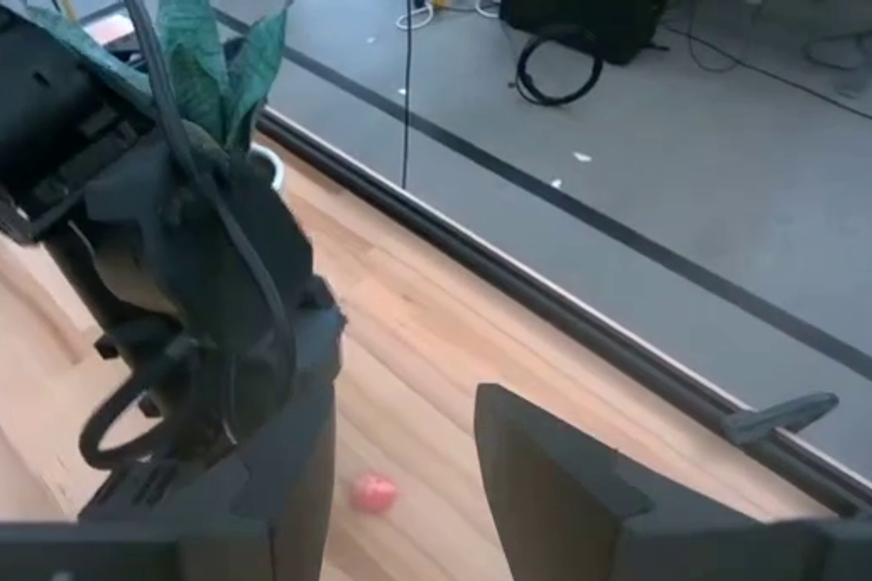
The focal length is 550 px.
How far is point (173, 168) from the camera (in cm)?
19.3
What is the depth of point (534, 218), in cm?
182.0
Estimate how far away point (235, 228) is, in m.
0.206
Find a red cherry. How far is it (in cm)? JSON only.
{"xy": [374, 490], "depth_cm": 39.6}
